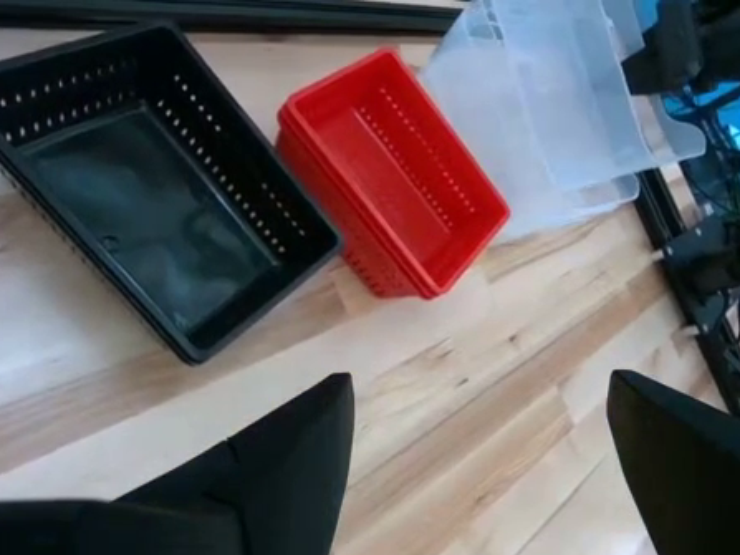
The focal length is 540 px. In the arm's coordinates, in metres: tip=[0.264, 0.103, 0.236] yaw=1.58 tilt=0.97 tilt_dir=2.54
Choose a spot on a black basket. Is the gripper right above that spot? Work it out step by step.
Black basket: pixel (148, 217)
Spot straight below the gripper: (160, 474)
Error right in the picture ≈ -0.034 m
Error up in the picture ≈ 0.143 m
Picture right, in the arm's axes = (cos(yaw), sin(yaw)) = (cos(1.58), sin(1.58)) = (-0.009, 1.000)
Picture up, in the arm's axes = (-sin(yaw), cos(yaw)) = (-1.000, -0.009)
Move = error right × picture right + error up × picture up = -0.034 × (-0.009, 1.000) + 0.143 × (-1.000, -0.009) = (-0.143, -0.035) m
Target = tip + move = (0.264, 0.103) + (-0.143, -0.035) = (0.121, 0.068) m
Distance to move = √((-0.143)² + (-0.035)²) = 0.147 m
Lined up (within 0.02 m)? 0.147 ≥ 0.02, so no
